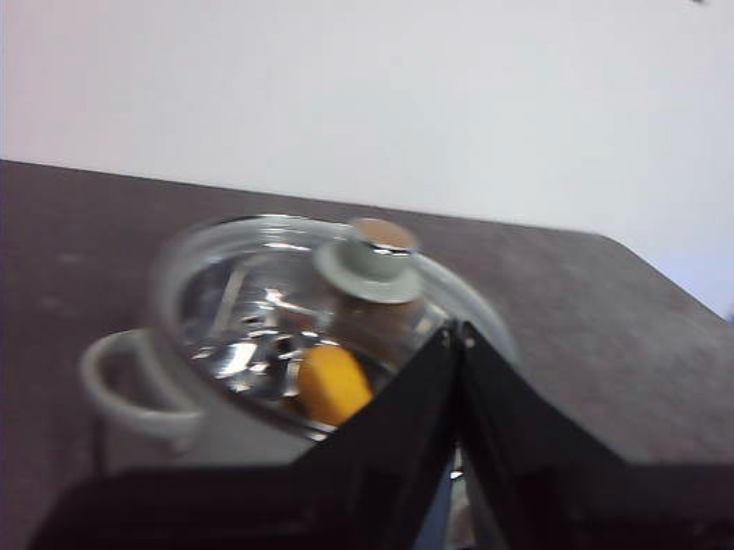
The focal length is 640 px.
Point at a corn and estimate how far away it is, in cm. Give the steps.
Position in the image: (331, 383)
Endpoints: (299, 400), (361, 366)
Size in the image = √((361 − 299)² + (400 − 366)²) = 71 px
Physical size ≈ 4.6 cm
Depth = focal length × physical size ÷ size in the image = 640 × 4.6 ÷ 71 = 41.5 cm
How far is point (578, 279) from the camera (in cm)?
98.6
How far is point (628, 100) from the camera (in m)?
1.114
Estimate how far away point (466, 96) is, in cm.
95.2
